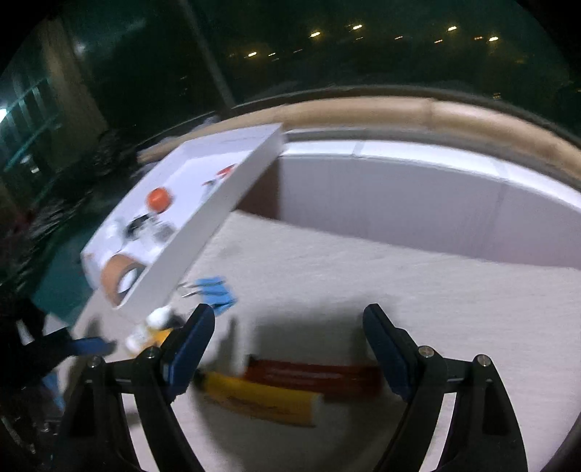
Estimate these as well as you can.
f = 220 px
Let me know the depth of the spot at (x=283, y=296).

About 154 mm.

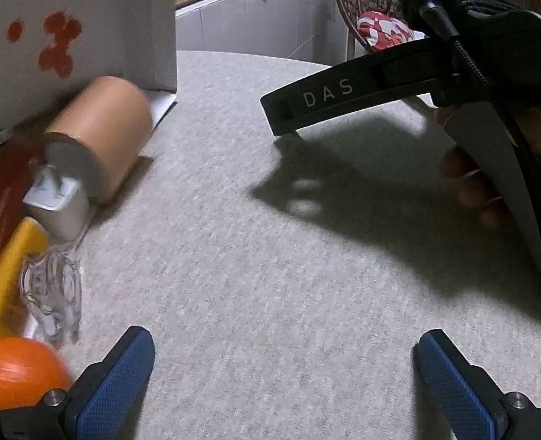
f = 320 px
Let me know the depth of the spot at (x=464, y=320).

About 118 mm.

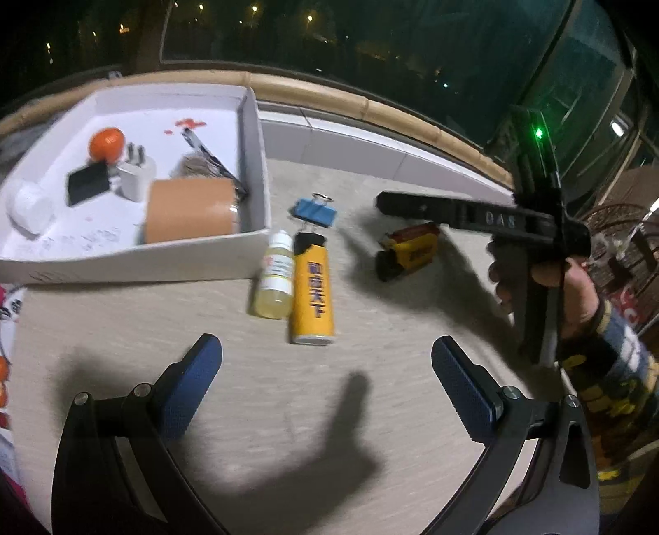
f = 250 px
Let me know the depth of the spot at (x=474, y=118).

About 503 mm.

